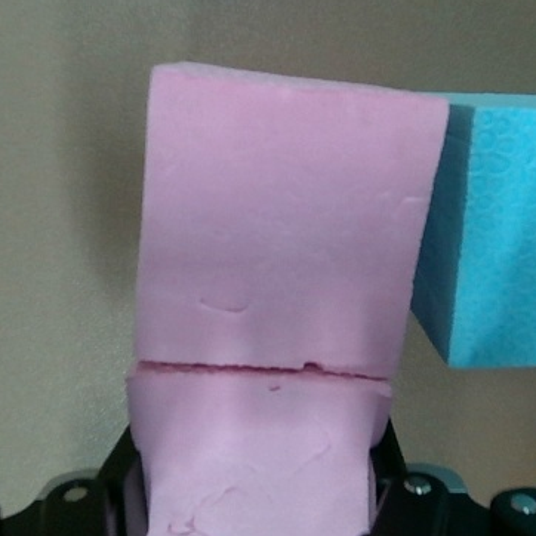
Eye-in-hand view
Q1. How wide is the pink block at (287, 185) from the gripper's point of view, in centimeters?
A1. about 5.6 centimetres

